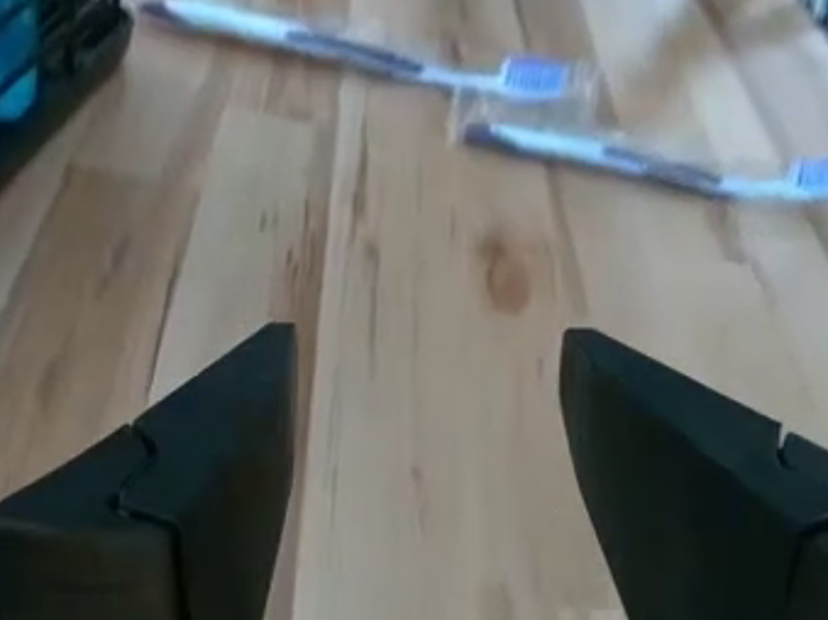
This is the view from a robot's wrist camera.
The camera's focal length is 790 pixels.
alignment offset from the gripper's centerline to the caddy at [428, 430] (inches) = right by 0.4, down by 2.9
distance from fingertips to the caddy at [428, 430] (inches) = 4.8
